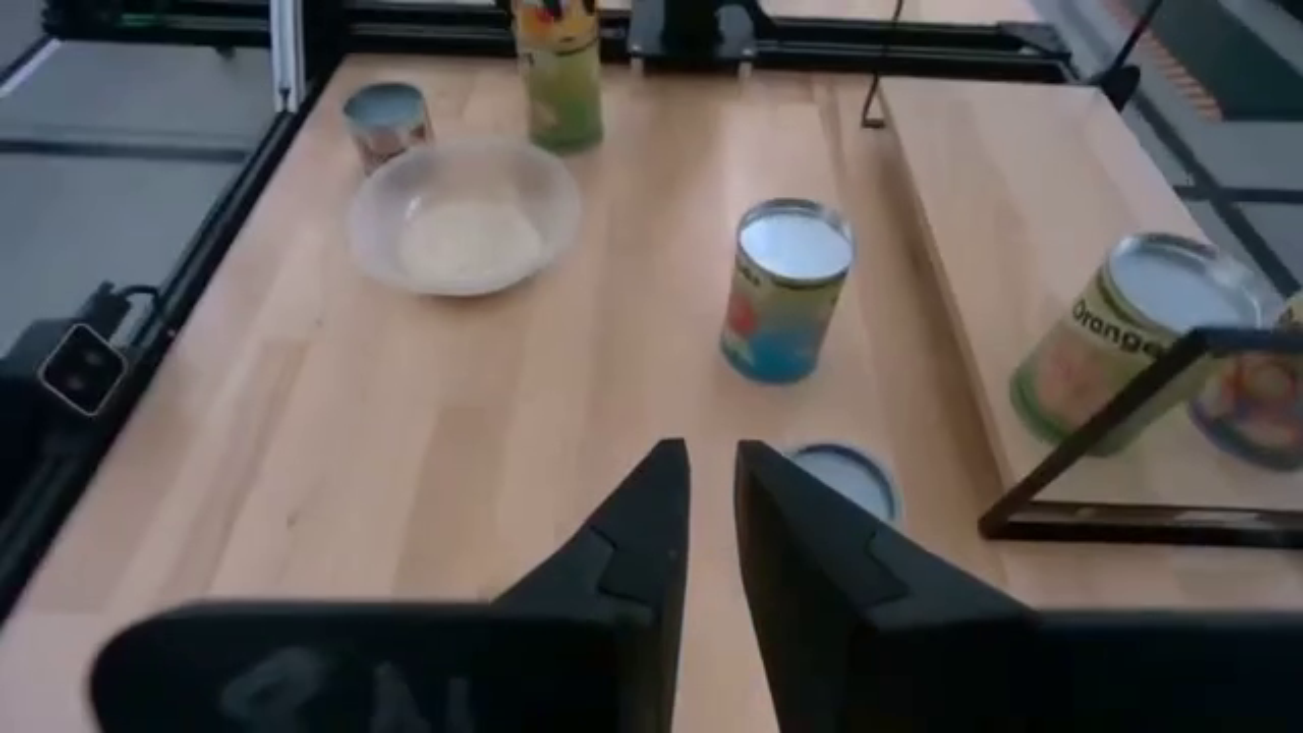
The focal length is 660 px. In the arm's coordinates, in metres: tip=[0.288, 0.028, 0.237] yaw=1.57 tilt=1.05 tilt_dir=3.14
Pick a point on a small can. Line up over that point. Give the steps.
Small can: at (795, 235)
Where the gripper would land: below the picture
Error right in the picture ≈ 0.076 m
Error up in the picture ≈ 0.243 m
Picture right, in the arm's axes = (cos(yaw), sin(yaw)) = (cos(1.57), sin(1.57)) = (0.001, 1.000)
Picture up, in the arm's axes = (-sin(yaw), cos(yaw)) = (-1.000, 0.001)
Move = error right × picture right + error up × picture up = 0.076 × (0.001, 1.000) + 0.243 × (-1.000, 0.001) = (-0.243, 0.076) m
Target = tip + move = (0.288, 0.028) + (-0.243, 0.076) = (0.045, 0.104) m
Length of the move = √((-0.243)² + 0.076²) = 0.255 m
Already lined up (within 0.02 m)? 0.255 ≥ 0.02, so no
